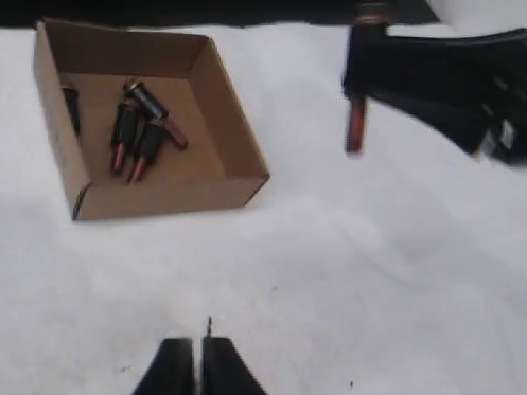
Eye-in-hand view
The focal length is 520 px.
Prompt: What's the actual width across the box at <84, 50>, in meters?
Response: 0.150 m

